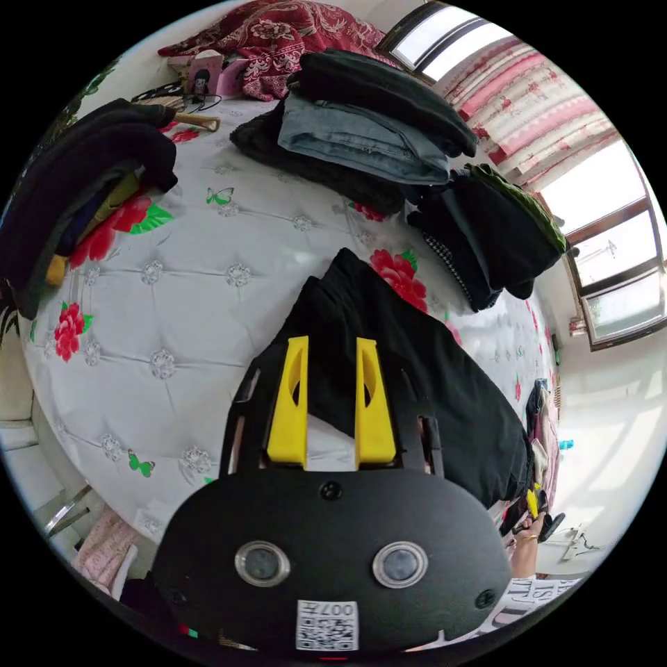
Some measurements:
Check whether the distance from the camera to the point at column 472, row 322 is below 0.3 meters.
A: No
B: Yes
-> A
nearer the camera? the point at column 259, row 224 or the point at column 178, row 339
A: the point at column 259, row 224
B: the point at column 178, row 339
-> B
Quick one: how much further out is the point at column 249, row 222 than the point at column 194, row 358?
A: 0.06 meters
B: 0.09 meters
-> A
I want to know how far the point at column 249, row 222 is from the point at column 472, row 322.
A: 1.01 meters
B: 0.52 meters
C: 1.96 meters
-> B
